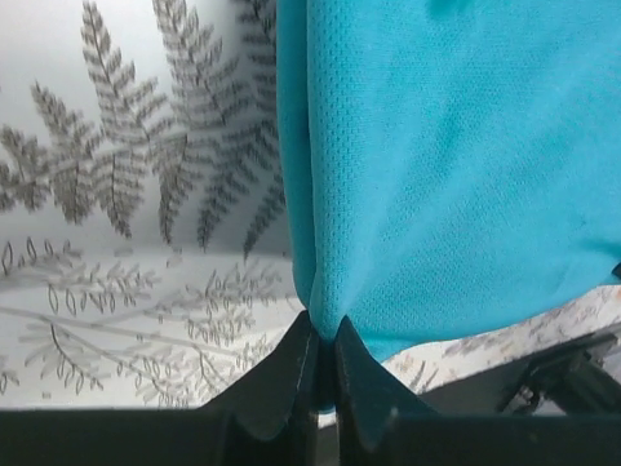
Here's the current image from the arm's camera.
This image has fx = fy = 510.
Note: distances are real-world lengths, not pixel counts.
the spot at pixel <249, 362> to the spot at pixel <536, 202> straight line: 137 mm
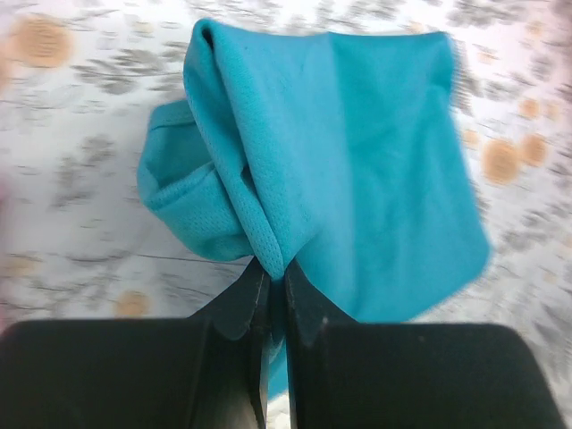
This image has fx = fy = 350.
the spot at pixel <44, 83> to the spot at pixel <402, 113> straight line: 232 mm
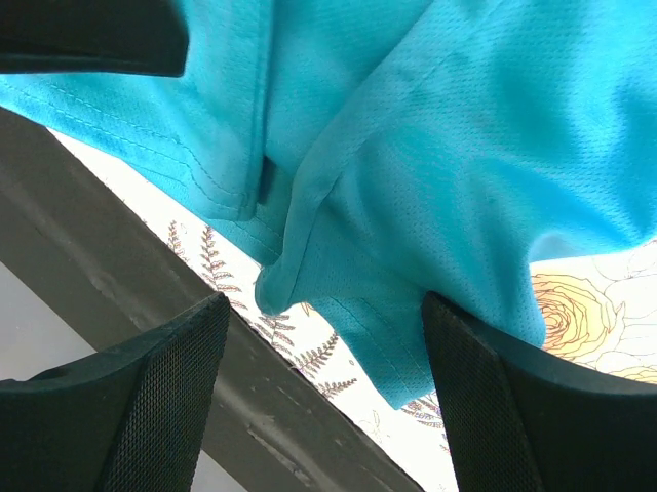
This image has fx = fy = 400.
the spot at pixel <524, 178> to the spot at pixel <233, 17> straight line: 88 mm
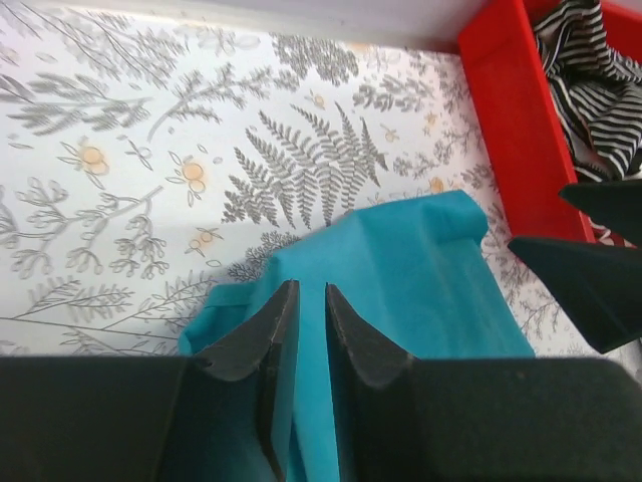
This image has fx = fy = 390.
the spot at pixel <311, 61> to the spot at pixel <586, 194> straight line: 229 mm
